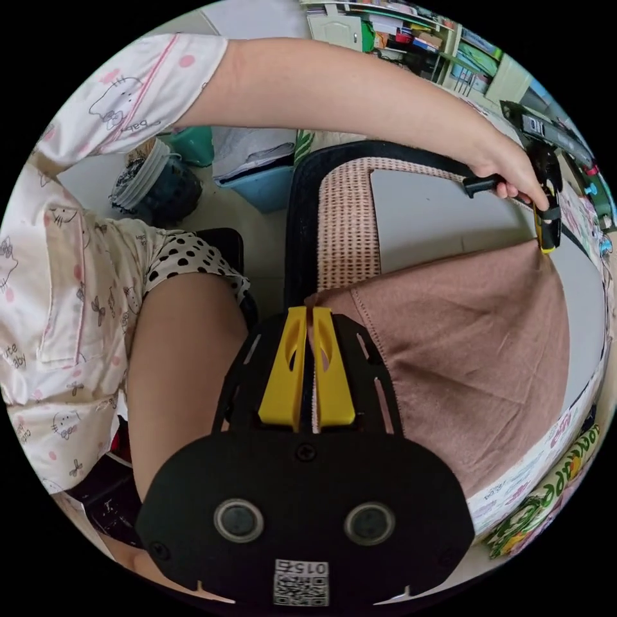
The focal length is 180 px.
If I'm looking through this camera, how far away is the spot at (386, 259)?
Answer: 16.3 centimeters
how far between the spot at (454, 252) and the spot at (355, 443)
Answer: 20.3 centimeters
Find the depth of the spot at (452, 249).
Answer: 15.3 centimeters
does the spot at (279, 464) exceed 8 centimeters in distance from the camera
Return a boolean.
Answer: false
